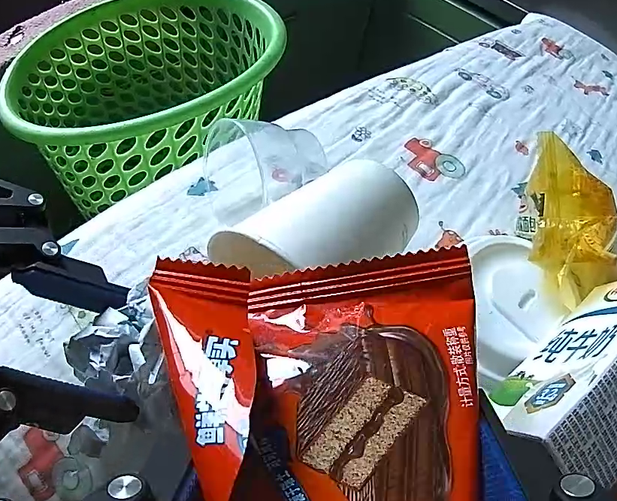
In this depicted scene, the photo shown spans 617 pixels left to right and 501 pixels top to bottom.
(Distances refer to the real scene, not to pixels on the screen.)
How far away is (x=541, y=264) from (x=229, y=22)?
0.399 m

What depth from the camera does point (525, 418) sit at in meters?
0.142

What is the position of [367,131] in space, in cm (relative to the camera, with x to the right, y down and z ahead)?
(4.0, -8.4, 31.6)

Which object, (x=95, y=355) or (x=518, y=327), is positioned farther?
(x=518, y=327)

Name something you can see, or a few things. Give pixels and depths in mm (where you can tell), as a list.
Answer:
- milk carton [612, 372]: 132 mm
- green mesh basket [146, 86]

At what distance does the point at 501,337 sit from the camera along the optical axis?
0.205m

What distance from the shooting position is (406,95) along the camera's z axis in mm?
345

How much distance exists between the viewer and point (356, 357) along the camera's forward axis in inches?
4.21

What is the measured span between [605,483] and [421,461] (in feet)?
0.303

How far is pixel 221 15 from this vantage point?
1.469ft

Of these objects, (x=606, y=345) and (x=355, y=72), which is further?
(x=355, y=72)

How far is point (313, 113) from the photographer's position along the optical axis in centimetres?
32.6

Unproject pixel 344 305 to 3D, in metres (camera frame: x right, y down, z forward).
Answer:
(0.009, 0.014, 0.117)

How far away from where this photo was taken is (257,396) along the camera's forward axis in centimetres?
10.1

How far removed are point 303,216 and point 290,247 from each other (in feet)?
0.068

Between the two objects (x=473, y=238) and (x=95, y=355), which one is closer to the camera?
(x=95, y=355)

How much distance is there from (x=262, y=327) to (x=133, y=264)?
0.512ft

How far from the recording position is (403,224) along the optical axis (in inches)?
8.28
